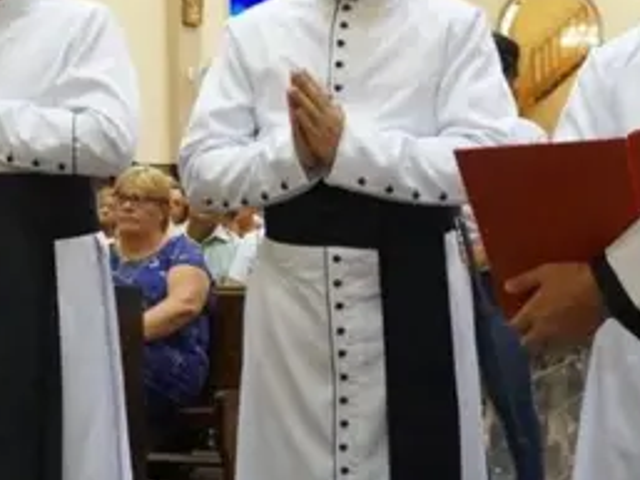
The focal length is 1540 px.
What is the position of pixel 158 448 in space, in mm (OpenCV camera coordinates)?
(-642, 828, 6086)

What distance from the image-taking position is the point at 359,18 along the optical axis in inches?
124

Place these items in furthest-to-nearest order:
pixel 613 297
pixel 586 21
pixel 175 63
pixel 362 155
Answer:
pixel 586 21 → pixel 175 63 → pixel 362 155 → pixel 613 297

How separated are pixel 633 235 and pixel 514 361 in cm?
376

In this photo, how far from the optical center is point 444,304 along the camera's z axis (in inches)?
118

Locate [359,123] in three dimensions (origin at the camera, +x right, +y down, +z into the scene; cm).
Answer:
(8, -23, 300)

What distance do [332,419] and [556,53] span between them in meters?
18.8

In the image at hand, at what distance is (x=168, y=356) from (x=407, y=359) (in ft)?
9.15

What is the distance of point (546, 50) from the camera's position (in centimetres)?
2132

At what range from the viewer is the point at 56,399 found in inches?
131

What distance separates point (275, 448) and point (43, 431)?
0.59 meters

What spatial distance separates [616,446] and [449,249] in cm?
49

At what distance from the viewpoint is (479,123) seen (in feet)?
9.84

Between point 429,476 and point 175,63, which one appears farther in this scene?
point 175,63

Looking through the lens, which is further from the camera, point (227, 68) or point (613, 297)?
point (227, 68)

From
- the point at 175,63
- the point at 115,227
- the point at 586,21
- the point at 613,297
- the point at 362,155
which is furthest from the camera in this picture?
the point at 586,21

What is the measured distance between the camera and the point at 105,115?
10.8ft

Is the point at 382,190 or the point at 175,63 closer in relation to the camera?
the point at 382,190

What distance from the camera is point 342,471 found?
9.77 feet

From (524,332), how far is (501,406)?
3.27m

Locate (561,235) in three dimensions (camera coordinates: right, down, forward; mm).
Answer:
(296, -7, 1907)

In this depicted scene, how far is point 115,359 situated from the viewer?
3.48 metres

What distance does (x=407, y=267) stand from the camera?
117 inches
